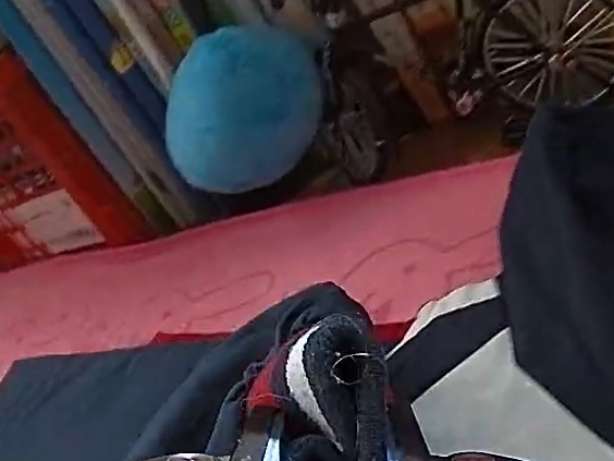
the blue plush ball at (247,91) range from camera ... 0.342m
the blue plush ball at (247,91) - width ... 0.068m
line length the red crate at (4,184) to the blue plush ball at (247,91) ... 0.213m
